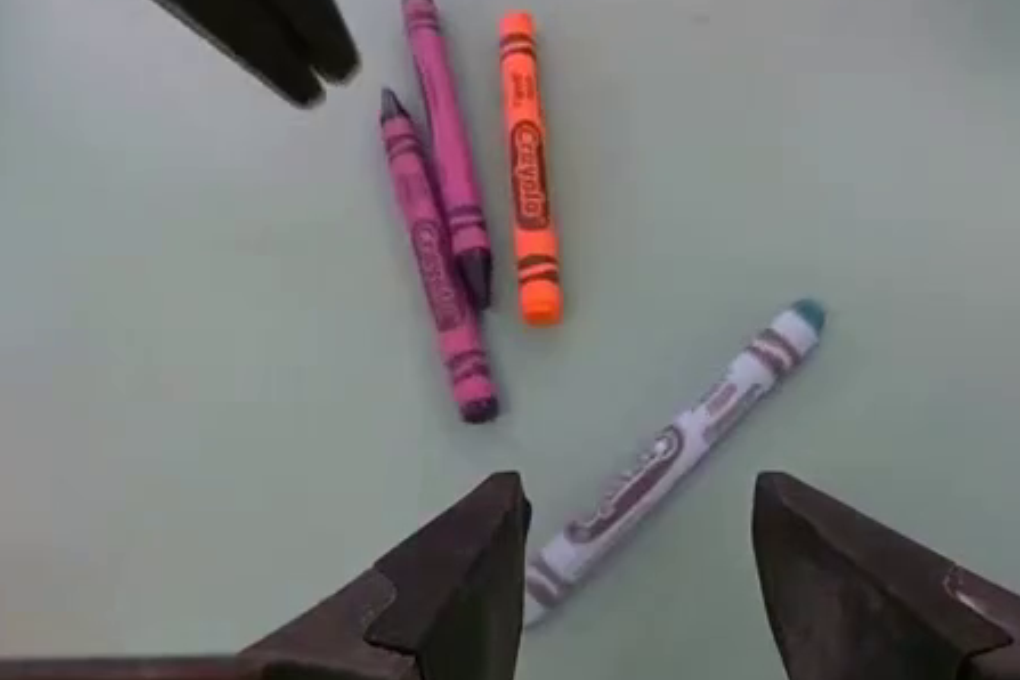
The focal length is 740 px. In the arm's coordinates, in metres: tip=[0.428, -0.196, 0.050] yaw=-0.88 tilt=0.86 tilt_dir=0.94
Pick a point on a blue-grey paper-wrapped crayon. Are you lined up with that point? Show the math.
Blue-grey paper-wrapped crayon: at (674, 457)
Going straight down, the gripper lands at: (673, 559)
Error right in the picture ≈ 0.001 m
Error up in the picture ≈ 0.019 m
Picture right, in the arm's axes = (cos(yaw), sin(yaw)) = (cos(-0.88), sin(-0.88)) = (0.637, -0.771)
Picture up, in the arm's axes = (-sin(yaw), cos(yaw)) = (0.771, 0.637)
Move = error right · picture right + error up · picture up = 0.001 · (0.637, -0.771) + 0.019 · (0.771, 0.637) = (0.015, 0.011) m
New position = tip + move = (0.428, -0.196) + (0.015, 0.011) = (0.443, -0.185) m
Distance to move = √(0.015² + 0.011²) = 0.019 m
Lined up (within 0.02 m)? 0.019 < 0.02, so yes
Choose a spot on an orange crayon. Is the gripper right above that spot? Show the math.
Orange crayon: at (525, 167)
Going straight down, the gripper lands at: (673, 559)
Error right in the picture ≈ -0.024 m
Error up in the picture ≈ 0.082 m
Picture right, in the arm's axes = (cos(yaw), sin(yaw)) = (cos(-0.88), sin(-0.88)) = (0.637, -0.771)
Picture up, in the arm's axes = (-sin(yaw), cos(yaw)) = (0.771, 0.637)
Move = error right · picture right + error up · picture up = -0.024 · (0.637, -0.771) + 0.082 · (0.771, 0.637) = (0.048, 0.071) m
New position = tip + move = (0.428, -0.196) + (0.048, 0.071) = (0.476, -0.125) m
Distance to move = √(0.048² + 0.071²) = 0.086 m
Lined up (within 0.02 m)? 0.086 ≥ 0.02, so no
